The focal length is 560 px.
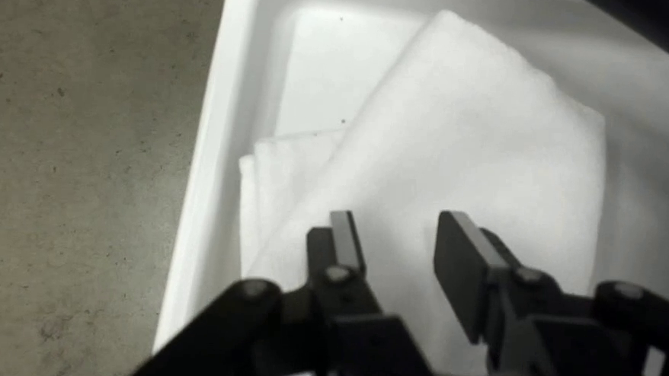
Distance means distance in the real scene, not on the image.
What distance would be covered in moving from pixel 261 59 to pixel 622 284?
150 millimetres

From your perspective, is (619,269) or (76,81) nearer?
(619,269)

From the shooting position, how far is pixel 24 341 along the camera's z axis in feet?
3.177

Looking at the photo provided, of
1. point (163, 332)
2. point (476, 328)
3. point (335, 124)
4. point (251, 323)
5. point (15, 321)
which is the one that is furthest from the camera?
point (15, 321)

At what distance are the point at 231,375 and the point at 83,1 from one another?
3.656ft

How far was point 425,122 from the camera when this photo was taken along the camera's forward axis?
0.578 feet

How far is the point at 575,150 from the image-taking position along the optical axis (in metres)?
0.181

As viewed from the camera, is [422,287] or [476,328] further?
[422,287]

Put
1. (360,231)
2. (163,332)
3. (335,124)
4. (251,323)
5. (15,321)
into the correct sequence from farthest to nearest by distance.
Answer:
(15,321), (335,124), (163,332), (360,231), (251,323)

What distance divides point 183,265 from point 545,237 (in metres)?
0.124

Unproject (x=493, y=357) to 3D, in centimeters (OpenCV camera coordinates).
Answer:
(3.9, 4.2, 14.0)

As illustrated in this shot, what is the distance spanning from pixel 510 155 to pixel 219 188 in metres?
0.102

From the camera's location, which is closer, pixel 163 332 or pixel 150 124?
pixel 163 332

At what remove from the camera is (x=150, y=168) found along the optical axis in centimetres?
100.0

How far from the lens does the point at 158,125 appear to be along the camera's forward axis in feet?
3.307

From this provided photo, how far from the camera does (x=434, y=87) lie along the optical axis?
0.178m

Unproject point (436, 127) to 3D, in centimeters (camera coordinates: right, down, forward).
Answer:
(3.1, -1.9, 17.7)

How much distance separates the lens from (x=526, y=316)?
0.118 metres

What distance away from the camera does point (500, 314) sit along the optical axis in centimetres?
13.5

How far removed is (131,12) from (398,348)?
107.4cm

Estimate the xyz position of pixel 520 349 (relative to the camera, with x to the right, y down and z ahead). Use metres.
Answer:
(0.038, 0.033, 0.118)

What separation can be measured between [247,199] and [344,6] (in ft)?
0.300

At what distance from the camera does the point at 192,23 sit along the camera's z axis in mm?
1023
